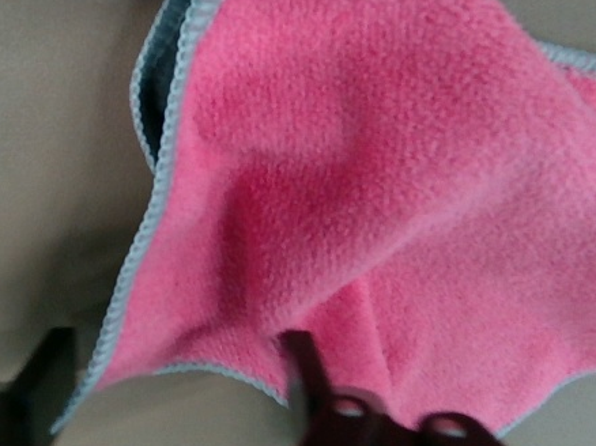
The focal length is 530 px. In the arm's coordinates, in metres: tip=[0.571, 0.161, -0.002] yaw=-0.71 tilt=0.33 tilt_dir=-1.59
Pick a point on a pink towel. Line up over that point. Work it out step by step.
Pink towel: pixel (399, 180)
Where the gripper would land: (185, 354)
Offset right in the image ≈ 0.049 m
Offset up in the image ≈ 0.066 m
Image right, in the arm's axes = (cos(yaw), sin(yaw)) = (cos(-0.71), sin(-0.71)) = (0.758, -0.652)
Image up, in the arm's axes = (-sin(yaw), cos(yaw)) = (0.652, 0.758)
Move = offset right · image right + offset up · image up = 0.049 · (0.758, -0.652) + 0.066 · (0.652, 0.758) = (0.080, 0.018) m
New position = tip + move = (0.571, 0.161) + (0.080, 0.018) = (0.651, 0.179) m
Distance to move = √(0.080² + 0.018²) = 0.082 m
Lined up before the move (within 0.02 m)? 0.082 ≥ 0.02, so no
